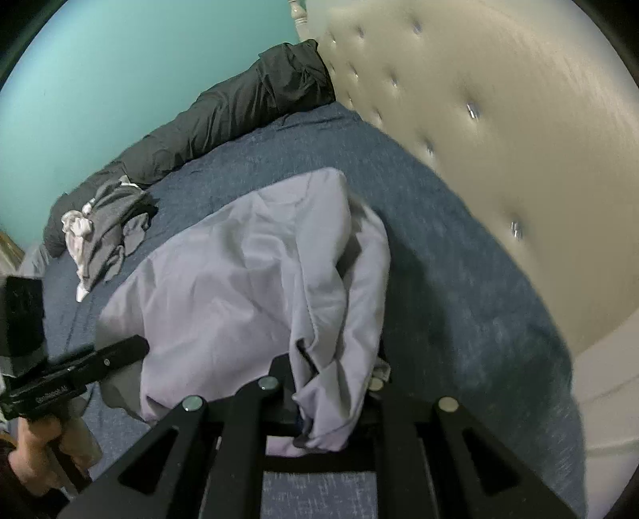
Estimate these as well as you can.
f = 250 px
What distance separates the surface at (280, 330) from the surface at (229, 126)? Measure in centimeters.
Roughly 86.4 centimeters
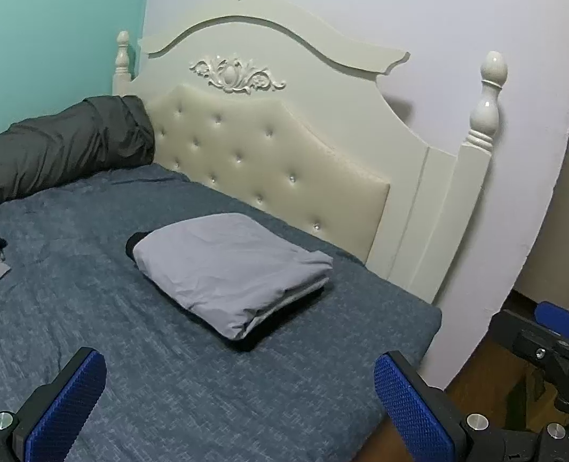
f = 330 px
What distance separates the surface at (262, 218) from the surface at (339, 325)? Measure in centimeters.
Roughly 42.2 centimeters
